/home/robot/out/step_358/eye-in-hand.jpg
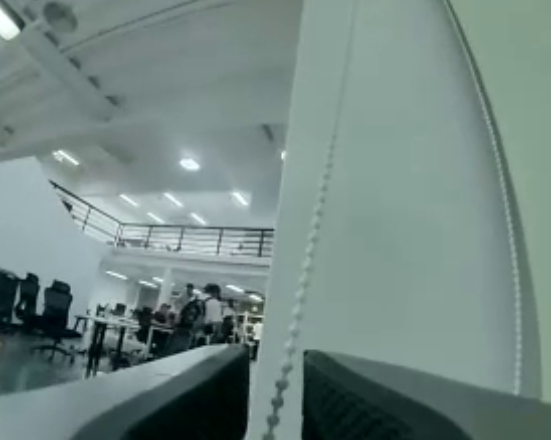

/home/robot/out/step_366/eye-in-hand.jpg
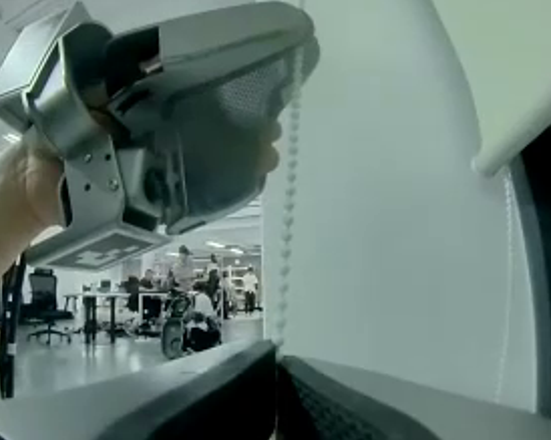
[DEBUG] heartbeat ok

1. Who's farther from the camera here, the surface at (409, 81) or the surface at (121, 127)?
surface at (409, 81)
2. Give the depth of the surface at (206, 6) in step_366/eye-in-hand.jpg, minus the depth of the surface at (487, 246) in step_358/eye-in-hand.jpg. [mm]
1312
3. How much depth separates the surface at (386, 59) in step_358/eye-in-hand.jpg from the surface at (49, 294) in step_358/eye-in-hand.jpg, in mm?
3370
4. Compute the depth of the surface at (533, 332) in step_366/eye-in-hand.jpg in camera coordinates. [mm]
212
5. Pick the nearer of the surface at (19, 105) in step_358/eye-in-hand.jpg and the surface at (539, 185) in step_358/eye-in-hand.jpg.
surface at (539, 185) in step_358/eye-in-hand.jpg
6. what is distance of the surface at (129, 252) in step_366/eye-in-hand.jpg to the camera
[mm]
162
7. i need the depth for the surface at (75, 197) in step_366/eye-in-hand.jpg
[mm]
130
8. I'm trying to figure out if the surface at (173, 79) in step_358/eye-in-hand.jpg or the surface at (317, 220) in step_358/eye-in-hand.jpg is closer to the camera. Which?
surface at (317, 220) in step_358/eye-in-hand.jpg
